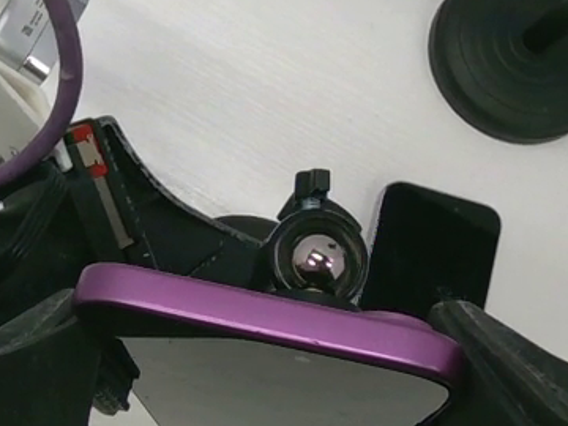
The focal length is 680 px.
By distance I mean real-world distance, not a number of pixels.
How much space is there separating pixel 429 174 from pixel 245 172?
107 millimetres

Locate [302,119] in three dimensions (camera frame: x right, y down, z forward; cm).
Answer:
(1.0, -5.4, 39.1)

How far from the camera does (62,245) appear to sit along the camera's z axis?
0.247 m

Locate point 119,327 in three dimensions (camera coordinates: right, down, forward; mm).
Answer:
(-28, 20, 117)

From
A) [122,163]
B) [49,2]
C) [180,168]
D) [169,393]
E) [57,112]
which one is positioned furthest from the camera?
[180,168]

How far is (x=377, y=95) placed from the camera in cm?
40.0

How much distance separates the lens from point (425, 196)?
385 mm

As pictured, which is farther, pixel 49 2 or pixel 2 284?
pixel 2 284

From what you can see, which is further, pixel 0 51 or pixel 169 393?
pixel 0 51

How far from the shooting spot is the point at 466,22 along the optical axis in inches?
15.75

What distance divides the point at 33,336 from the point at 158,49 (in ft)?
0.999

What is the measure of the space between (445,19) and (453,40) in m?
0.014

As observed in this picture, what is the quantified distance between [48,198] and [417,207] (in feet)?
0.695

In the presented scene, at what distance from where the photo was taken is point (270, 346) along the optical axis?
0.109 m

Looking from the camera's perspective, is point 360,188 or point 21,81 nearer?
point 21,81

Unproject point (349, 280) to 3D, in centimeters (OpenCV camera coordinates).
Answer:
(2.0, 2.1, 21.3)

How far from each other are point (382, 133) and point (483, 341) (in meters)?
0.292

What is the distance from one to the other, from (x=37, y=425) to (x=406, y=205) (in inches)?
11.83

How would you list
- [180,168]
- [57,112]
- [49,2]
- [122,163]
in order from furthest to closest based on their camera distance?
[180,168] → [122,163] → [57,112] → [49,2]

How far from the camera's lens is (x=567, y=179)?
0.405 m

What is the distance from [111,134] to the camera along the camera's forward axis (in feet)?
0.871

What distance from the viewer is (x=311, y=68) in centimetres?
39.8

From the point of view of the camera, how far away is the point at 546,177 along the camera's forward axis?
404 mm
